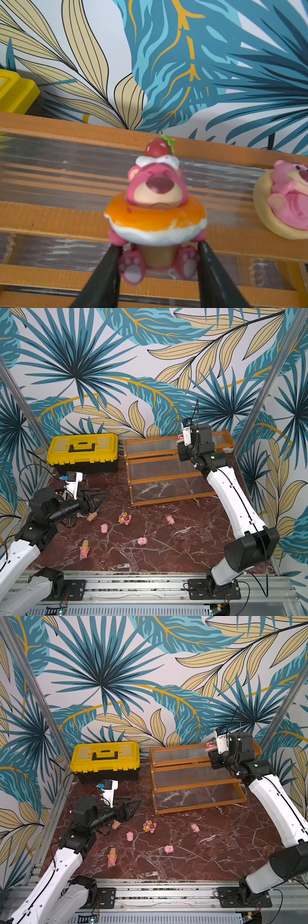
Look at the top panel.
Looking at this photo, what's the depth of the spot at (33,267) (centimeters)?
About 23.4 centimeters
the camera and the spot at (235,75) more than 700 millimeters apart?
No
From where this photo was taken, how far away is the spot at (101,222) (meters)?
About 0.142 meters
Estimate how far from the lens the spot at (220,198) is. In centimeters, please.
About 16.8 centimeters
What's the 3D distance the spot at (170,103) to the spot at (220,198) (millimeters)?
About 311 millimeters
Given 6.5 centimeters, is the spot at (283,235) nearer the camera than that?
No
